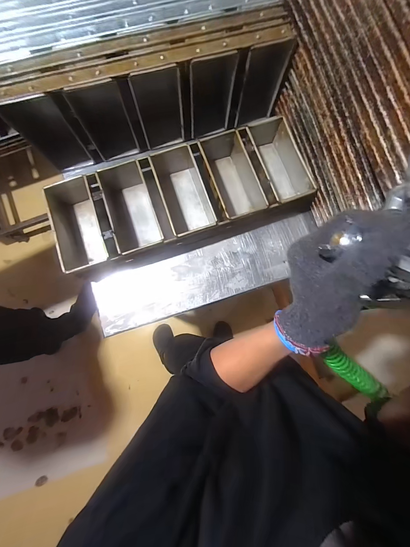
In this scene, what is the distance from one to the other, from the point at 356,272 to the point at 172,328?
129.2 centimetres

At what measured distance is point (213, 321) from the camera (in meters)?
1.436

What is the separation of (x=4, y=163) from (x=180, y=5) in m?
1.521

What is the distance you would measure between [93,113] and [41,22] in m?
0.164

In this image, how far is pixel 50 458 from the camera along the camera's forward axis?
1.385 meters

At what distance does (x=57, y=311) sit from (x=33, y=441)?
78.2 cm

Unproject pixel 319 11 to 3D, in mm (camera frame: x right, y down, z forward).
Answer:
(204, -466, 421)

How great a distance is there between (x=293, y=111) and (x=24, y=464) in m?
2.126

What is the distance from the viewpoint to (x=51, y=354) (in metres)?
1.377

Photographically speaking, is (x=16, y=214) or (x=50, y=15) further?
(x=16, y=214)

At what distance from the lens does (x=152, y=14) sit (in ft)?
1.498

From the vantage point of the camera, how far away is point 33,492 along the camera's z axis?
135.0 centimetres

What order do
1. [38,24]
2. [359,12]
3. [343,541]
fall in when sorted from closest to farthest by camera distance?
1. [343,541]
2. [359,12]
3. [38,24]

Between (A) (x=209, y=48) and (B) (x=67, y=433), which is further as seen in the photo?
(B) (x=67, y=433)

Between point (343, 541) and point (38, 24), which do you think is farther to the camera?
point (38, 24)

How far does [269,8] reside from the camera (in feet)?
1.543

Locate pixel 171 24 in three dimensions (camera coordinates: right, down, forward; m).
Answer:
(-0.065, -0.479, 0.457)

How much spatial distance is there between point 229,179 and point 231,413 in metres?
0.547

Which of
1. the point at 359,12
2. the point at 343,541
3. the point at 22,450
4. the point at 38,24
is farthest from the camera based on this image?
the point at 22,450

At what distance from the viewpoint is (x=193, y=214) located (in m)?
0.623

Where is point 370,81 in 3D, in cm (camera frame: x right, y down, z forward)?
(26.0, -30.1, 37.2)

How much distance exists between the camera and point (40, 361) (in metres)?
1.362

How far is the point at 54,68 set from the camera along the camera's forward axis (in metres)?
0.435
